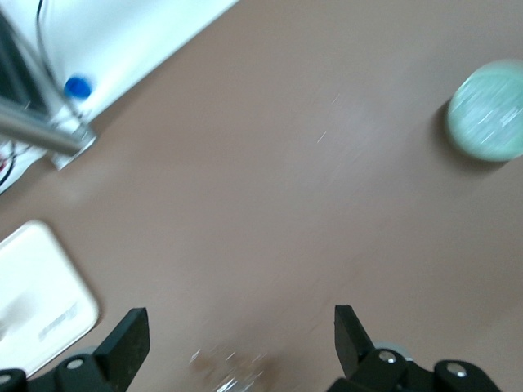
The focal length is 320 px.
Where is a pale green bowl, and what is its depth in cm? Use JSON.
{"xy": [485, 106], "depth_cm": 48.5}
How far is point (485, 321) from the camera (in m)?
0.485
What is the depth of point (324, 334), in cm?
50.5
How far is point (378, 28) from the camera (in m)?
0.537
